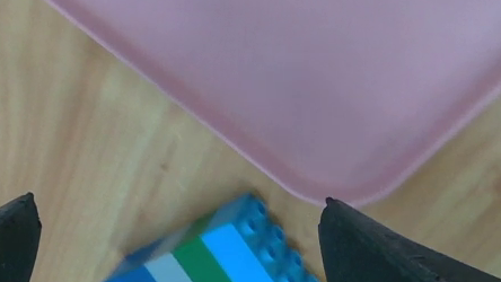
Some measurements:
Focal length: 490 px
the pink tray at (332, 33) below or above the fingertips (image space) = above
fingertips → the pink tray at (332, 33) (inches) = 4.2
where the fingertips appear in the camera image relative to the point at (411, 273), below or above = above
